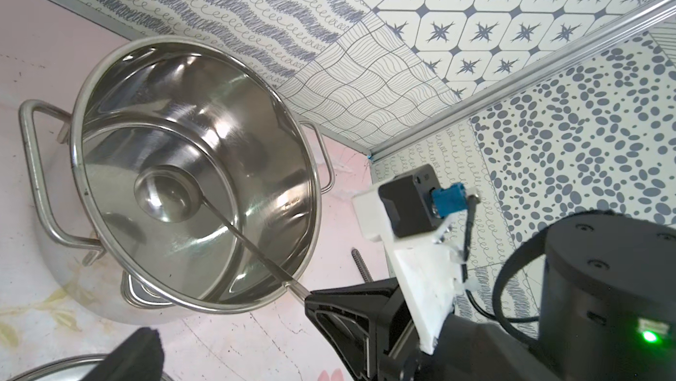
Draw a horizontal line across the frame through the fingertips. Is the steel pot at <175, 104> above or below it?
The steel pot at <175, 104> appears above the fingertips in the frame.
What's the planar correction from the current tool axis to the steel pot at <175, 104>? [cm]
To line the gripper up with the steel pot at <175, 104> in its own frame, it should move 18.8 cm to the left and 4.8 cm down.
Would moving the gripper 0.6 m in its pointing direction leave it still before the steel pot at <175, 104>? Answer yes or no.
no
